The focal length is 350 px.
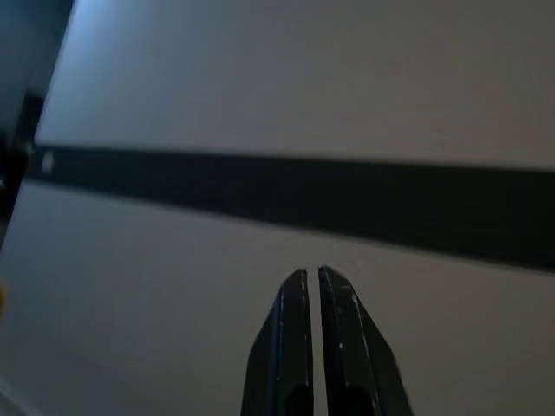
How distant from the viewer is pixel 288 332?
0.078 m

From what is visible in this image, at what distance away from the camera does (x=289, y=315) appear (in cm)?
8.2

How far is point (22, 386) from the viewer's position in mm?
879

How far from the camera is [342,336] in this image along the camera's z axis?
0.257 feet

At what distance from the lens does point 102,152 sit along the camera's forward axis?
81.7 centimetres

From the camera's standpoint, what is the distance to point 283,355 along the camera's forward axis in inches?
2.84

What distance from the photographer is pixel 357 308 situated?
0.281 ft

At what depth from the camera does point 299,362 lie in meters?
0.071

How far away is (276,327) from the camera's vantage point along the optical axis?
79 mm

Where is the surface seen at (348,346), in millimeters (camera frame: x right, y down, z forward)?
(15, 29, 76)

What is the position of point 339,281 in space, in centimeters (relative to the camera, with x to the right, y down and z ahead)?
(1.7, 1.9, 9.6)

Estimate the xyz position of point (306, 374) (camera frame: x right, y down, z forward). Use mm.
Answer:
(6, 32, 69)
